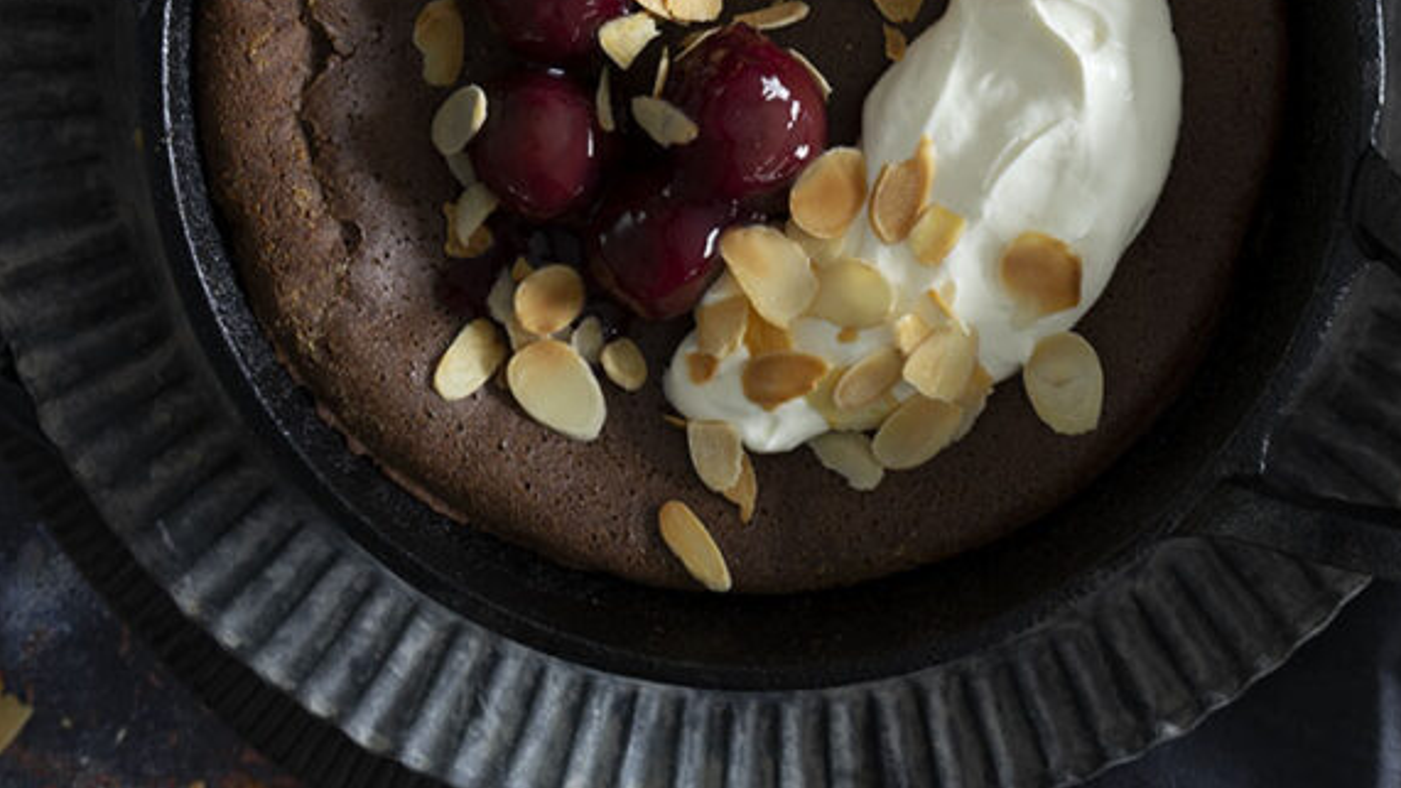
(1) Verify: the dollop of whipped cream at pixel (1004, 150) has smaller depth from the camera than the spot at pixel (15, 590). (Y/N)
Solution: Y
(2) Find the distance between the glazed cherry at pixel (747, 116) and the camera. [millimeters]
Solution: roughly 435mm
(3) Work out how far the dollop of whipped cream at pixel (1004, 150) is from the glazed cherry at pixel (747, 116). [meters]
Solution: roughly 0.034m
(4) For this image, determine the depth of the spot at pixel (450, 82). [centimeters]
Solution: roughly 45.3cm
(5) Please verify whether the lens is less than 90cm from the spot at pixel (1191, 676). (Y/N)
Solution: Y
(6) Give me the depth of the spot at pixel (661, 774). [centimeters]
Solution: roughly 48.7cm
